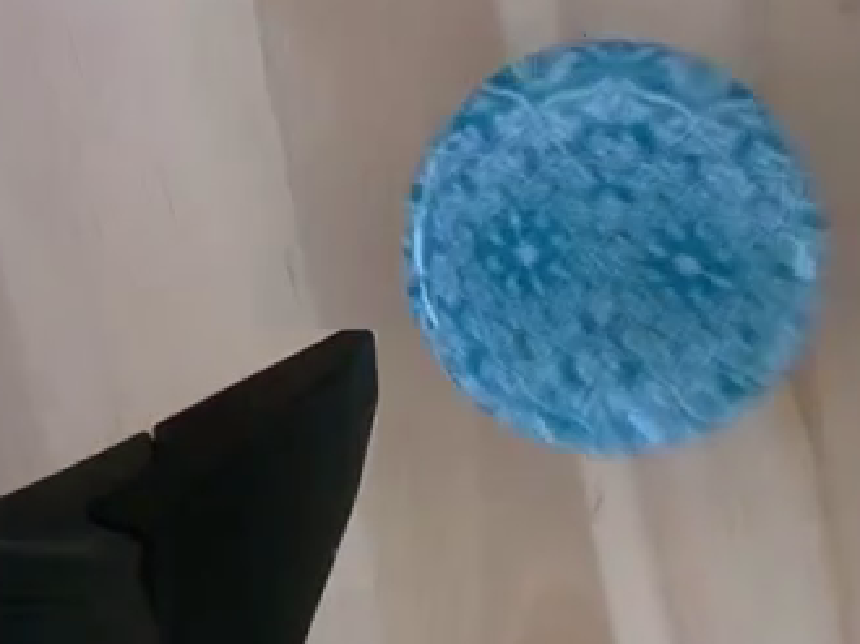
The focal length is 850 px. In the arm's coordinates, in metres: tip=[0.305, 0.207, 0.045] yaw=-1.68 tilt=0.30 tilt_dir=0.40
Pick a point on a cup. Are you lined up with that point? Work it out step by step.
Cup: pixel (613, 241)
Where the gripper would land: (634, 349)
Offset right in the image ≈ -0.003 m
Offset up in the image ≈ 0.016 m
Image right, in the arm's axes = (cos(yaw), sin(yaw)) = (cos(-1.68), sin(-1.68)) = (-0.109, -0.994)
Image up, in the arm's axes = (-sin(yaw), cos(yaw)) = (0.994, -0.109)
Move = offset right × image right + offset up × image up = -0.003 × (-0.109, -0.994) + 0.016 × (0.994, -0.109) = (0.016, 0.001) m
Goal = tip + move = (0.305, 0.207) + (0.016, 0.001) = (0.321, 0.208) m
Length of the move = √(0.016² + 0.001²) = 0.016 m
Lined up (within 0.02 m)? 0.016 < 0.02, so yes
